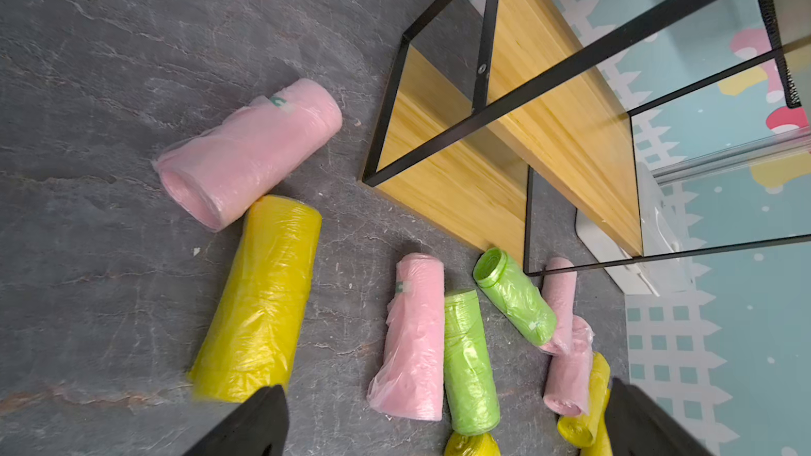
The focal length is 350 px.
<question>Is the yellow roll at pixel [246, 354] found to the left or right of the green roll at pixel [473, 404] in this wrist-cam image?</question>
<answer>Left</answer>
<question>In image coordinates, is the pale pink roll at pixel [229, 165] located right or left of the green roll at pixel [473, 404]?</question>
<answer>Left</answer>
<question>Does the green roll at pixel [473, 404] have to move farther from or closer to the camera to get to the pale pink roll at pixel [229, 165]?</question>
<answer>Closer</answer>
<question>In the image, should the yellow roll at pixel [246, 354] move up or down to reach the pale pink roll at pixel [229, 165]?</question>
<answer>Up</answer>
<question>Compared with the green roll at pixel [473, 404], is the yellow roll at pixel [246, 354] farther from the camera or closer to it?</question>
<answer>Closer</answer>
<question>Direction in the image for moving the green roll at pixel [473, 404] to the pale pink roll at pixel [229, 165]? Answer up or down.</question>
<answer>Up</answer>
